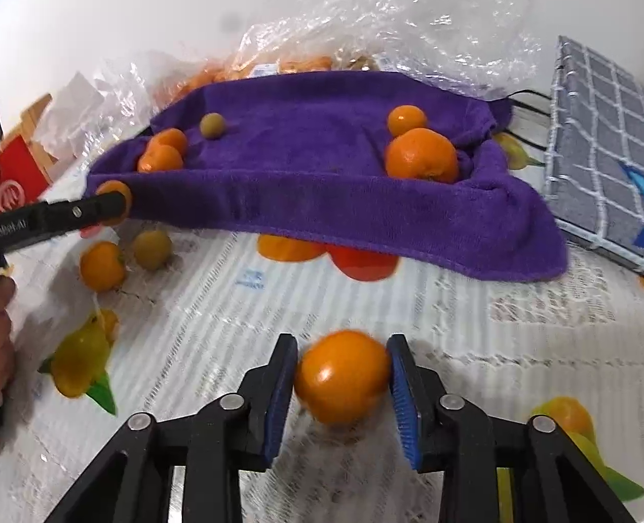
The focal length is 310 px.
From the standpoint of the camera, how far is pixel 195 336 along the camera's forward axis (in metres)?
0.145

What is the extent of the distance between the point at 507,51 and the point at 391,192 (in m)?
0.236

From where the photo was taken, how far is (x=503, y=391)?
0.104 meters

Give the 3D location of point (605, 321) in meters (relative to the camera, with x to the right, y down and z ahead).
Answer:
(0.145, 0.031, 0.108)

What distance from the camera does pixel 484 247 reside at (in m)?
0.134

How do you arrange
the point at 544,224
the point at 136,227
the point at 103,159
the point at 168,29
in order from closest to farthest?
the point at 544,224
the point at 136,227
the point at 103,159
the point at 168,29

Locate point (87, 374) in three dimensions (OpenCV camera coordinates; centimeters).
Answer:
(-13.5, 6.3, 13.2)

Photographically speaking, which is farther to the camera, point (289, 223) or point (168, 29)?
point (168, 29)

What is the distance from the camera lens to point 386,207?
5.82 inches

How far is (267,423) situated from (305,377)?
1.19 inches

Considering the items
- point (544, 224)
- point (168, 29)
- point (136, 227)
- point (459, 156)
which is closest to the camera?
point (544, 224)

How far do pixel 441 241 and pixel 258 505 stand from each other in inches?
5.57

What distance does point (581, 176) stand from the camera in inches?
6.09

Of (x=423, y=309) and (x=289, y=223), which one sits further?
(x=289, y=223)

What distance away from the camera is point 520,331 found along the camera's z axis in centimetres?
11.9

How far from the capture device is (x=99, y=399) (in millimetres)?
122

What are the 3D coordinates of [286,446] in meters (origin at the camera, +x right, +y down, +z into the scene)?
(-0.015, 0.071, 0.104)

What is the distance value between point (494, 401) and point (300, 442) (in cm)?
7.9

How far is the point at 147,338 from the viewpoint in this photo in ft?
0.481

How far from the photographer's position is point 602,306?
11.4 cm

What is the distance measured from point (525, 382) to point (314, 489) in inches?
3.74

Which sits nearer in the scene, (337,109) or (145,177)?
(145,177)

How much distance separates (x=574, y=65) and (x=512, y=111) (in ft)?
0.375
